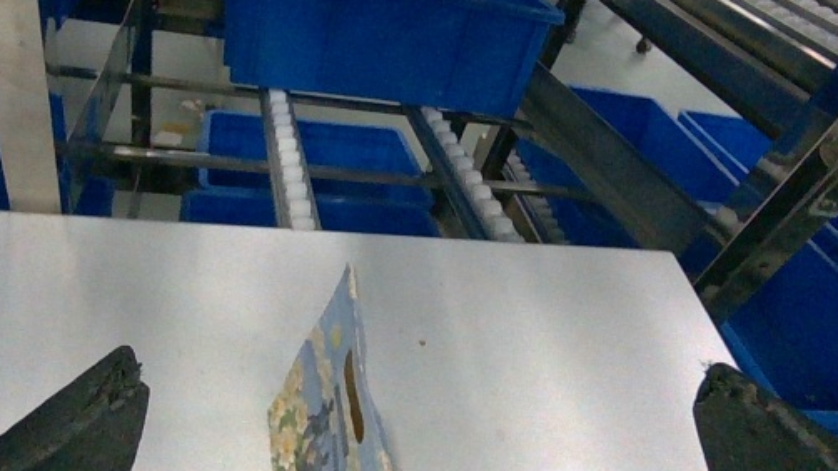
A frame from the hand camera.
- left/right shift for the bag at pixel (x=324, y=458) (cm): left 3
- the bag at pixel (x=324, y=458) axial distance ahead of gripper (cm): 15
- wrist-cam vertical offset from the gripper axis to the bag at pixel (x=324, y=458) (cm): down 20
